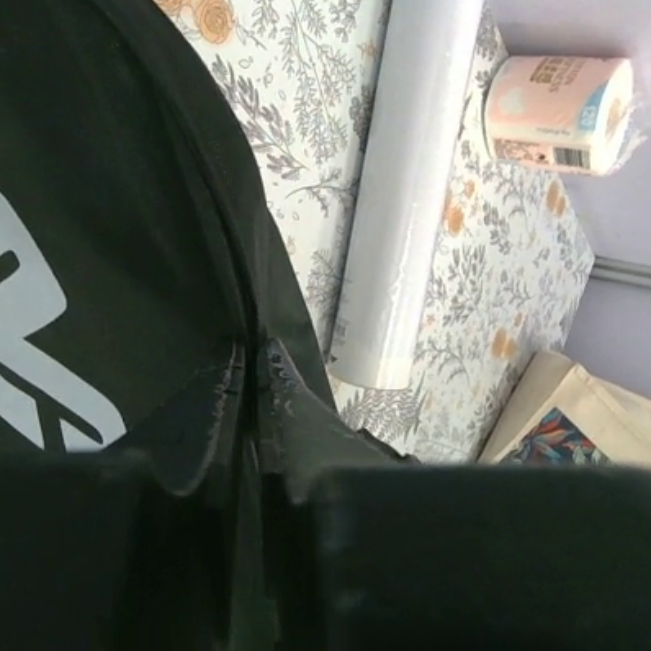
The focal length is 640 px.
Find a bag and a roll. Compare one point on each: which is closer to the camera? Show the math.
Bag: at (565, 414), depth ~ 77.4 cm
Roll: at (556, 115), depth ~ 58.0 cm
Comparison: 58.0 < 77.4
Closer: roll
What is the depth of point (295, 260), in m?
0.463
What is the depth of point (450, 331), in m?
0.671
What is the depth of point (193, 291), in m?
0.156
